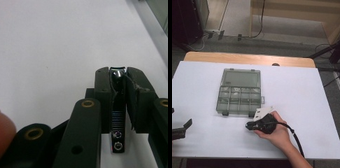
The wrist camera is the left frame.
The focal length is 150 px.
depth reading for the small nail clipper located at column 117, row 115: 3.6 in
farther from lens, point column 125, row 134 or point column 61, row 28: Point column 61, row 28
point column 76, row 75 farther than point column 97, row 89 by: 2.1 in
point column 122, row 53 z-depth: 5.2 in
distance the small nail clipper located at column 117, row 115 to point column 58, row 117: 1.9 in
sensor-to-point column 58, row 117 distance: 4.7 in
